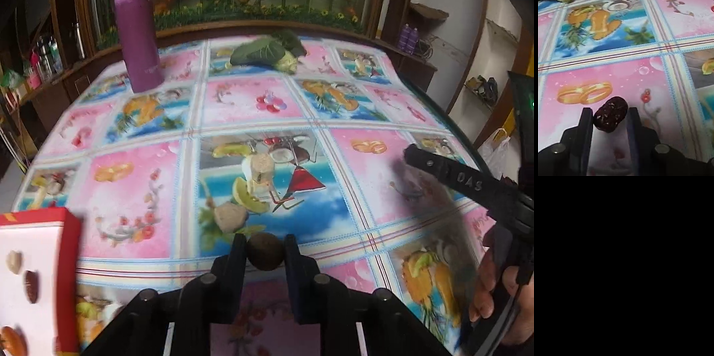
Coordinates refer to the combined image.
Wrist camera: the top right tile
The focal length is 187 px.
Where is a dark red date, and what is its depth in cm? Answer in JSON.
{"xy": [610, 113], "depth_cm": 12.7}
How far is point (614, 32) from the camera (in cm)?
22.7
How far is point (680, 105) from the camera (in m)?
0.145
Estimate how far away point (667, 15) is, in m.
0.230
